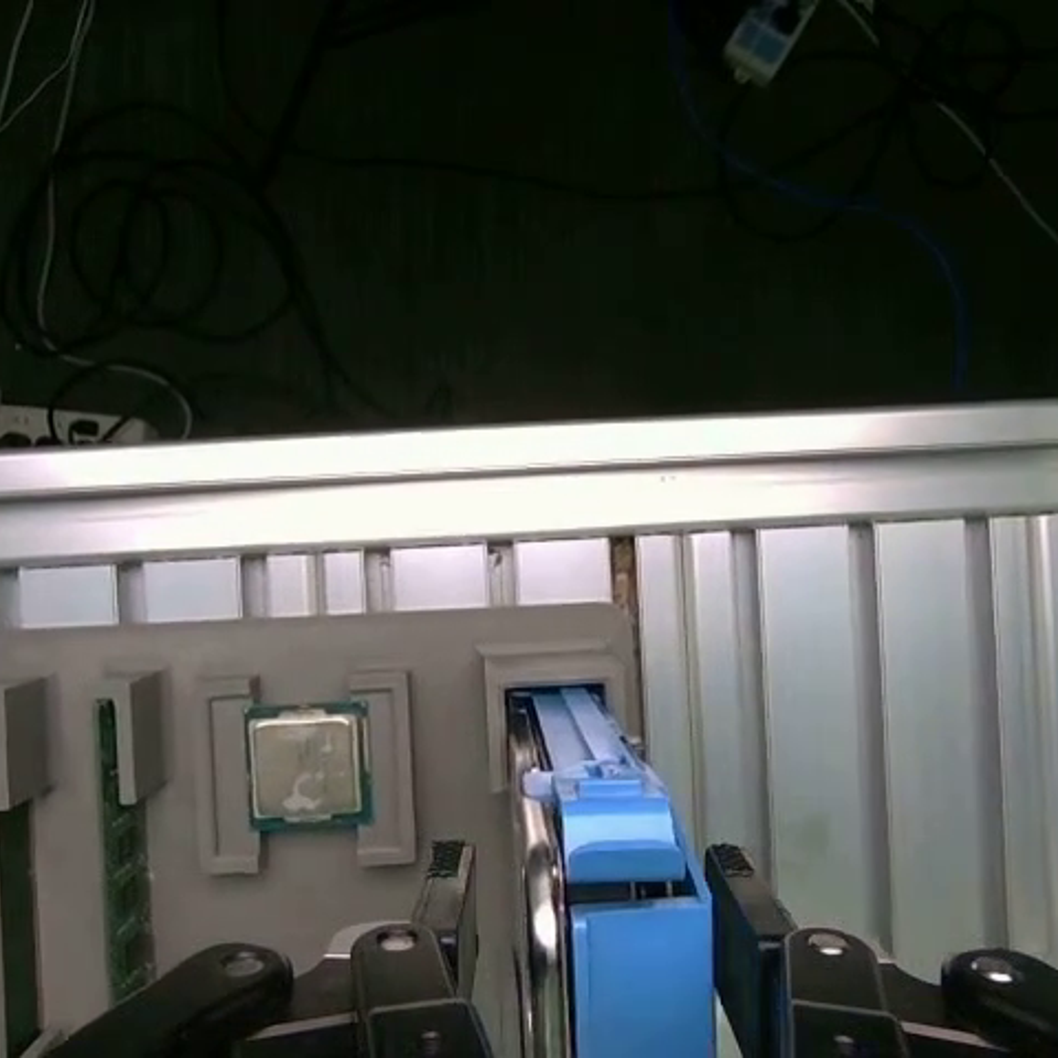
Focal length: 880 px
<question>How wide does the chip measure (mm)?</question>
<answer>~37 millimeters.</answer>
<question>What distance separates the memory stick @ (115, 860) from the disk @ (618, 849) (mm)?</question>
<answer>~184 millimeters.</answer>
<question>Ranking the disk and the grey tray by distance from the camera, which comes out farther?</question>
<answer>The grey tray.</answer>
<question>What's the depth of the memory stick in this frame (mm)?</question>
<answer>~250 millimeters.</answer>
